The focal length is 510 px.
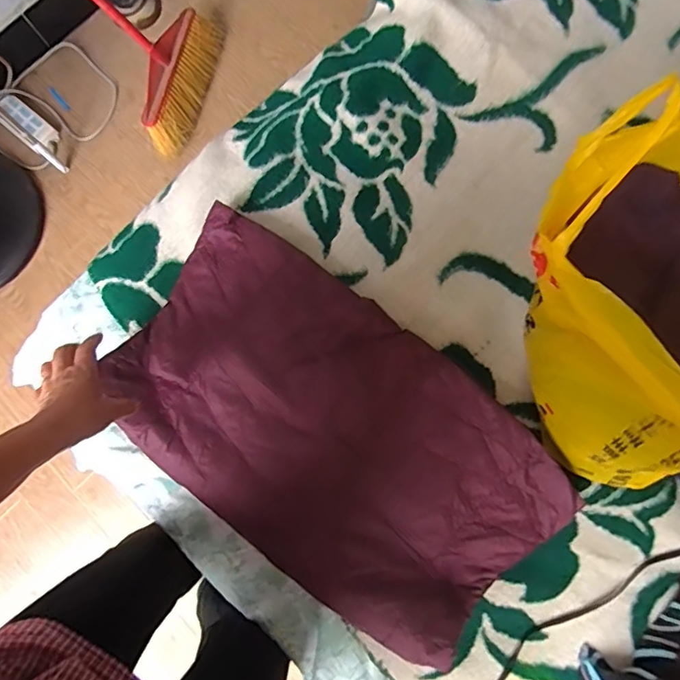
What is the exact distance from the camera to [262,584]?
0.658 meters

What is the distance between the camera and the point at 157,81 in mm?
1174

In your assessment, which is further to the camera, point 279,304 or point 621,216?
point 279,304

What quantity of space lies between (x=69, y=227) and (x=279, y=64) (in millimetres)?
693

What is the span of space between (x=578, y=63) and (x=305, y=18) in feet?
2.908

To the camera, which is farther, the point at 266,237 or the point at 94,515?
the point at 94,515

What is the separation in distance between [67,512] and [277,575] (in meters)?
0.781

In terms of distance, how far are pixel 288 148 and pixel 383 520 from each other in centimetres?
50.0

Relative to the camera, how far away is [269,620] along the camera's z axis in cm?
66.8

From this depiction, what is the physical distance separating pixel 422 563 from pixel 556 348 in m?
0.291

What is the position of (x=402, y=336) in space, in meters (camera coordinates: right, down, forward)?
(0.074, -0.006, 0.606)

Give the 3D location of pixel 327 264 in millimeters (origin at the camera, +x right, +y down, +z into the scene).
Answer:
(-16, -101, 663)

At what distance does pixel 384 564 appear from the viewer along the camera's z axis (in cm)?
58.7

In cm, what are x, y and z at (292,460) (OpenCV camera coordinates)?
(-5.4, 13.4, 58.6)

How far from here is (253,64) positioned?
1.315 m

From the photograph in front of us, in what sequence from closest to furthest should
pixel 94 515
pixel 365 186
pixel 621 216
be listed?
pixel 621 216 < pixel 365 186 < pixel 94 515

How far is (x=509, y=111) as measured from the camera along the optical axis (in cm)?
68.5

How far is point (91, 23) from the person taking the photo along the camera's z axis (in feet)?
4.360

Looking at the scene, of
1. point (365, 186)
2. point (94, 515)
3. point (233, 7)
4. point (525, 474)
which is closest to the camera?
point (525, 474)

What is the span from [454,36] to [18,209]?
1116 millimetres

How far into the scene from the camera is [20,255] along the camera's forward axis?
125.0 cm

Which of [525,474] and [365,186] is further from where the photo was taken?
[365,186]

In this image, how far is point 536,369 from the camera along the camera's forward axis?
0.564 metres
